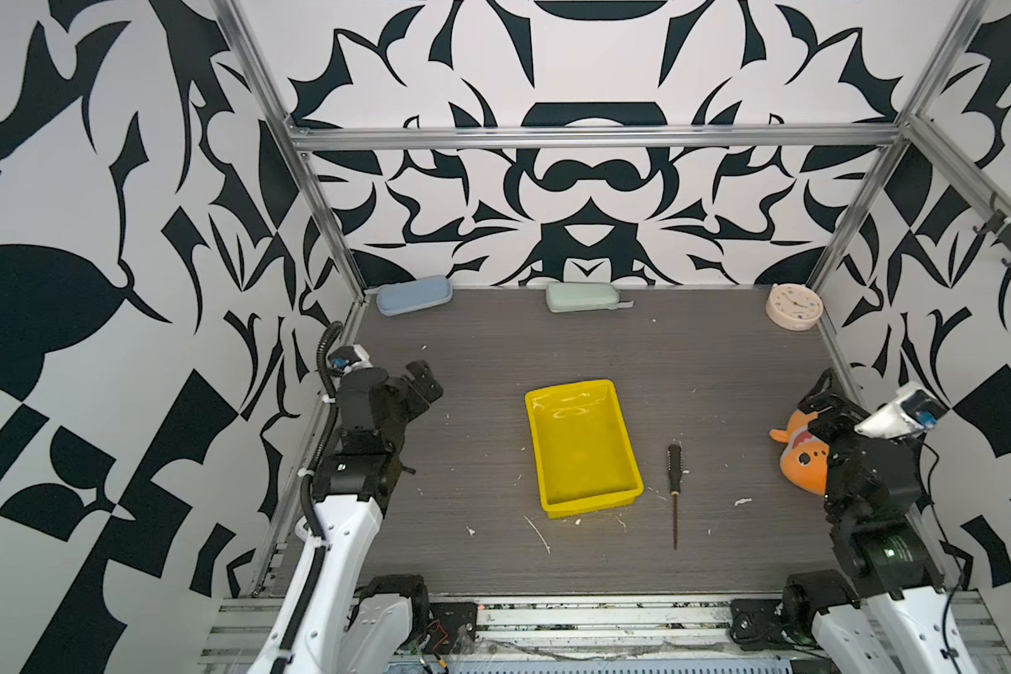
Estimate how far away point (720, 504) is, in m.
0.882
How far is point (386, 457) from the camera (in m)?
0.577
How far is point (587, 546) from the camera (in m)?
0.837
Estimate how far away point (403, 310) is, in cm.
117.2
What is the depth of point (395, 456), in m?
0.587
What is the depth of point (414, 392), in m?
0.703
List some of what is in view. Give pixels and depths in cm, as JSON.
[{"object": "black handled screwdriver", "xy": [673, 457], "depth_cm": 92.3}, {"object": "green eyeglass case", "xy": [560, 298], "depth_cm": 117.1}, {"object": "yellow plastic bin", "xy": [584, 460], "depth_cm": 93.0}, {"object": "pink round clock", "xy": [793, 306], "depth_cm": 116.5}]
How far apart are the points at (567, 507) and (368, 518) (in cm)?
37.5
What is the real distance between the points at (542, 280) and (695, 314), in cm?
40.1
